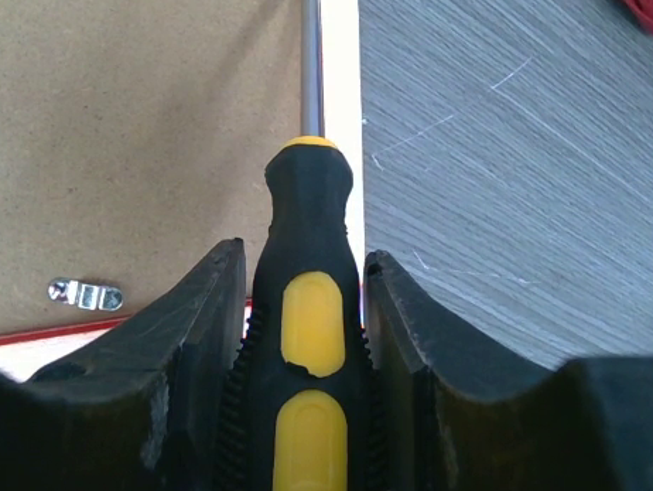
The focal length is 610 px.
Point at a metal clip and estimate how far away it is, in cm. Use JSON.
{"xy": [96, 297], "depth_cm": 20.2}
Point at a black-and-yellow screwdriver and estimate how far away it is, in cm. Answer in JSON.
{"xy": [300, 446], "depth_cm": 9.9}
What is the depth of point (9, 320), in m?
0.193
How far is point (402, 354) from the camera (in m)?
0.089
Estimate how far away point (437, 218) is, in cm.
26.6
